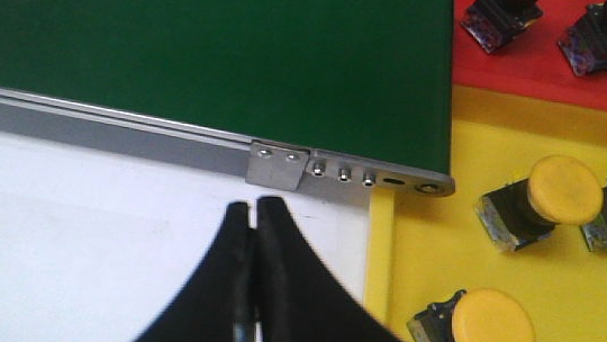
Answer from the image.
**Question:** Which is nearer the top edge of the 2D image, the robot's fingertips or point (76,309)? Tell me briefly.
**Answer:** The robot's fingertips are nearer the top of the 2D image than point (76,309).

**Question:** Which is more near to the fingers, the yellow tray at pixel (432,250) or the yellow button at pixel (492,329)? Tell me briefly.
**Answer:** That would be the yellow button.

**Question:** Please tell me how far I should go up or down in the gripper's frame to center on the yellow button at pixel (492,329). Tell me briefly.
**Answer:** It's 12.1 cm down.

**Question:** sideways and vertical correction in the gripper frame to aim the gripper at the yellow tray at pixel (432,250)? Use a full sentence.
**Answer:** It's 11.1 cm right and 14.3 cm down in the gripper's frame.

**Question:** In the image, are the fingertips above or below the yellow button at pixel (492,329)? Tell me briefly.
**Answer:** In the image, the fingertips are above the yellow button at pixel (492,329).

